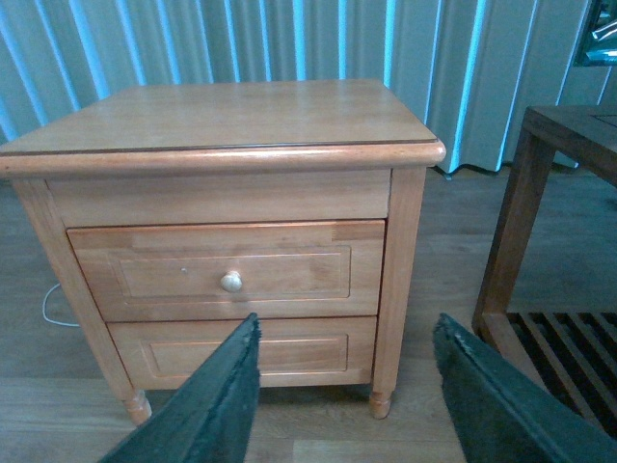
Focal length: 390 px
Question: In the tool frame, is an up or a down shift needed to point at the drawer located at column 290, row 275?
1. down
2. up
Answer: 1. down

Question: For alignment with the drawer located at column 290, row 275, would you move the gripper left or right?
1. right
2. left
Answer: 2. left

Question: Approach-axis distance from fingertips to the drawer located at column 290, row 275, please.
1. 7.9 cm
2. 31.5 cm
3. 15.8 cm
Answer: 2. 31.5 cm

